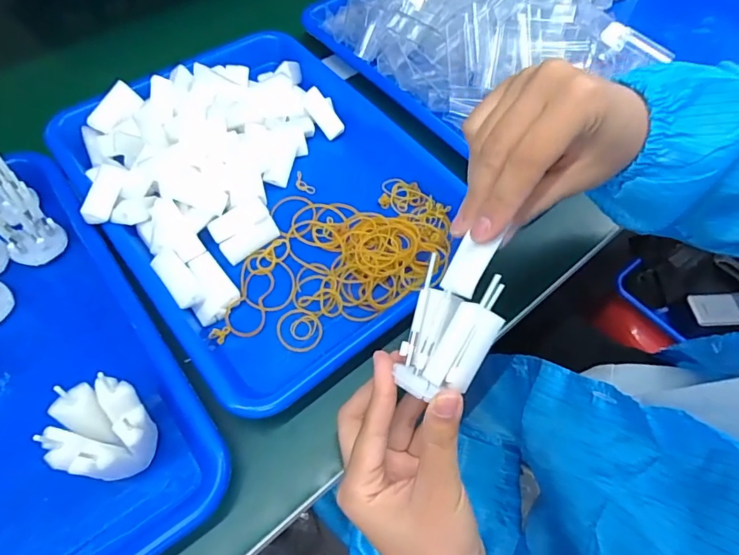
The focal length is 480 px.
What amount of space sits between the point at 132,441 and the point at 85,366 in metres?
0.103

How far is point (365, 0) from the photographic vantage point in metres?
0.476

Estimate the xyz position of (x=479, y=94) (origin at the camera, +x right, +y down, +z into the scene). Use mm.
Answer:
(106, -177, 462)

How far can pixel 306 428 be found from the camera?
322 millimetres

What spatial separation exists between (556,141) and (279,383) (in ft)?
0.740

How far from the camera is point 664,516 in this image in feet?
0.800

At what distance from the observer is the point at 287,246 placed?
0.380 metres

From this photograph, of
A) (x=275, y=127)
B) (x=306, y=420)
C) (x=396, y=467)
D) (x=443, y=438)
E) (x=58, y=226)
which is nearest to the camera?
(x=443, y=438)

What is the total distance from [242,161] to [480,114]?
211mm

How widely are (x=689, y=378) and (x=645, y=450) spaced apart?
0.159 meters

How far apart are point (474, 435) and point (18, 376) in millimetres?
402

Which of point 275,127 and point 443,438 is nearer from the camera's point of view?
point 443,438

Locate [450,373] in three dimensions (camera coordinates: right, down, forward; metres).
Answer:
(0.043, 0.050, 0.250)

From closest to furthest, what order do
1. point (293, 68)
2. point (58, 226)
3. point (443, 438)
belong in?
point (443, 438)
point (58, 226)
point (293, 68)

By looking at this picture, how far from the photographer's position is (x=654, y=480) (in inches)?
10.52

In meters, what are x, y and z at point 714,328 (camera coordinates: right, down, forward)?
(0.505, 0.074, 0.696)

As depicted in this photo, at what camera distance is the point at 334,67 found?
0.509 m

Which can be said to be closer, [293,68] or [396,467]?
[396,467]

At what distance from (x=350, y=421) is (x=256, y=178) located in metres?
0.220

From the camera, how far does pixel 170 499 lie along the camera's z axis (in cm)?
28.4

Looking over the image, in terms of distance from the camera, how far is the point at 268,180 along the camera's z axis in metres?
0.406

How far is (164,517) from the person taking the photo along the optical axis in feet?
0.911

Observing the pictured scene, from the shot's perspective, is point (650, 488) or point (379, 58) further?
point (379, 58)
